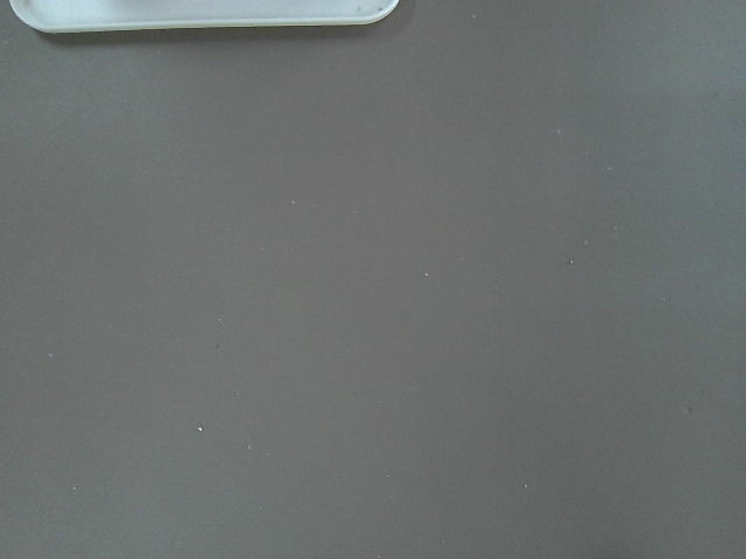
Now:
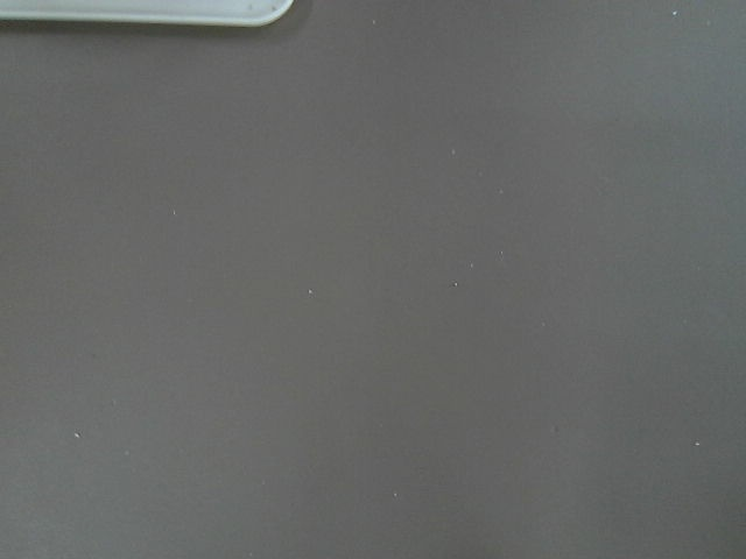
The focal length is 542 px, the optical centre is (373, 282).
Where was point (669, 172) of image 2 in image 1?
out of view
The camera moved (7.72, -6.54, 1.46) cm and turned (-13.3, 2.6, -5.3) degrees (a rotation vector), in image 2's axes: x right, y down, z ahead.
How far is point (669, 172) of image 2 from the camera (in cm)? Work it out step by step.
Same point in image 1: out of view, so can't triangulate
Depth by eye ~ 36.0 cm
